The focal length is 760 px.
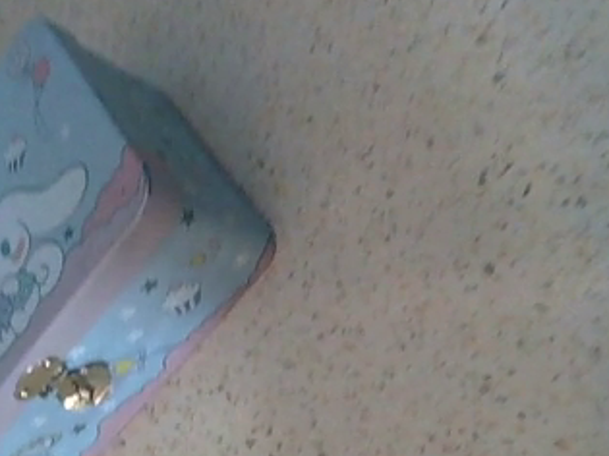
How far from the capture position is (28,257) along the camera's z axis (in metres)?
0.27

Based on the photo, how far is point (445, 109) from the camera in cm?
27.6

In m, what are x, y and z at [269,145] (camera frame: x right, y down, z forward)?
(-0.015, -0.034, 0.319)

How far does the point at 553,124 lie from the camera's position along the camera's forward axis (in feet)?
0.83

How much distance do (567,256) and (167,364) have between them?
161mm

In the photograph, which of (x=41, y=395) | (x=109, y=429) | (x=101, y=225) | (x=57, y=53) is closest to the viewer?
(x=101, y=225)

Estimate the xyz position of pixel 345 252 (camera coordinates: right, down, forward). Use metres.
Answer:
(0.015, 0.009, 0.284)

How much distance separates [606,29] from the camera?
25.0 centimetres

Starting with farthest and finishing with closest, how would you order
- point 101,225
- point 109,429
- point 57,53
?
1. point 109,429
2. point 57,53
3. point 101,225

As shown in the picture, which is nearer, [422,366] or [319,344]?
[422,366]

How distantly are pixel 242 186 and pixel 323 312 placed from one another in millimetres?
71

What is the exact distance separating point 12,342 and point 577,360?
0.19m

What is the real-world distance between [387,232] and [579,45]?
88 millimetres

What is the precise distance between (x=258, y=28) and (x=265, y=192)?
81 mm

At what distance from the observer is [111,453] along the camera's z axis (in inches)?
12.73

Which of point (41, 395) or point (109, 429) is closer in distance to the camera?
point (41, 395)

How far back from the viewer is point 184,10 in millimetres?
375

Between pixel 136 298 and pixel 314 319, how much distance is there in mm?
66

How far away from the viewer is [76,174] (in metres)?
0.26

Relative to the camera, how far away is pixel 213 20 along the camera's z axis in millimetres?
361

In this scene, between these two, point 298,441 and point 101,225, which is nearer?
point 101,225

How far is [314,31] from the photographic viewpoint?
32.2 centimetres

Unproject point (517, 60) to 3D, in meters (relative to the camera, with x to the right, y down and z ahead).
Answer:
(0.072, -0.057, 0.265)
